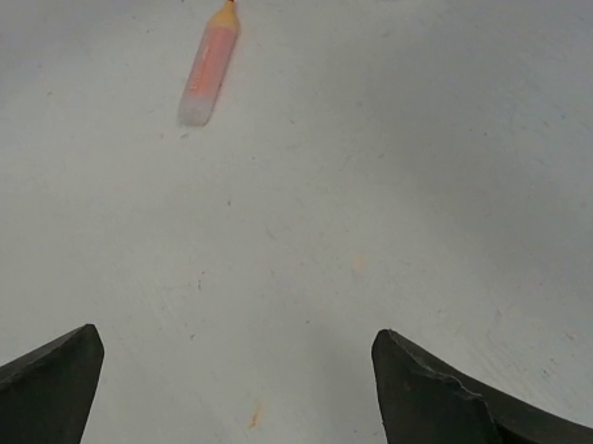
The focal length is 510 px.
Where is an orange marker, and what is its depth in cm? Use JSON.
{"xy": [209, 69], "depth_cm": 35.6}
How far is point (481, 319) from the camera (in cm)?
26.5
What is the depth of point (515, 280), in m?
0.265
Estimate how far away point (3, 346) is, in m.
0.358
